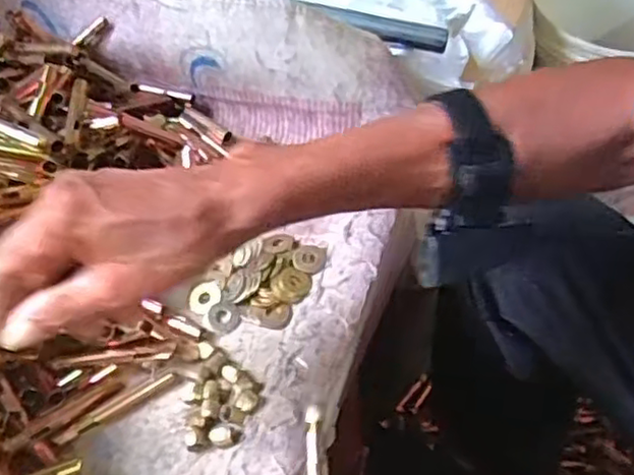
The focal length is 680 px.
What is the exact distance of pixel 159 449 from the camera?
44.5cm

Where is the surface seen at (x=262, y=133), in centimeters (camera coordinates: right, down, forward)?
(-5.1, -9.8, 63.7)

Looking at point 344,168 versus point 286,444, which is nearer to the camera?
point 344,168

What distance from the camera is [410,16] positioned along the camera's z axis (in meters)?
0.736

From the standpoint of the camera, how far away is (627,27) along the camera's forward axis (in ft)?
3.891

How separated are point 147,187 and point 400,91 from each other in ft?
1.084

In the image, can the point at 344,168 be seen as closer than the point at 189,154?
Yes

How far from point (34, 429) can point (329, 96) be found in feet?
1.144

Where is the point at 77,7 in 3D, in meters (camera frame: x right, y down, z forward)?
(-0.223, -0.216, 0.639)

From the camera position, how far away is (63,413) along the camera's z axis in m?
0.448

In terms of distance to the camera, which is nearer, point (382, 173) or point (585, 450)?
point (382, 173)

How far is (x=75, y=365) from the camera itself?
1.549 feet

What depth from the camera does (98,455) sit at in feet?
1.467

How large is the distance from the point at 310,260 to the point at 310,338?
0.071 metres

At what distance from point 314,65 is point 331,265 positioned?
182mm

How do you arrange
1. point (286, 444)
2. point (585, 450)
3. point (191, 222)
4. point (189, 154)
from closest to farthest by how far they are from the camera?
1. point (191, 222)
2. point (286, 444)
3. point (189, 154)
4. point (585, 450)

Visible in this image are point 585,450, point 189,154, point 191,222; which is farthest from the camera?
point 585,450

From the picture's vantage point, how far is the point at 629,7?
1.158m

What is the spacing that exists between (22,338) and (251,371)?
0.169 meters

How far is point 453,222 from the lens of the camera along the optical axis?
0.379m

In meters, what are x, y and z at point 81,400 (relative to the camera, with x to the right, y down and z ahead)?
(-0.157, 0.109, 0.461)

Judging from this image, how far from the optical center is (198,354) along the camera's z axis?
1.584 feet

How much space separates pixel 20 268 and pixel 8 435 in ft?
0.467
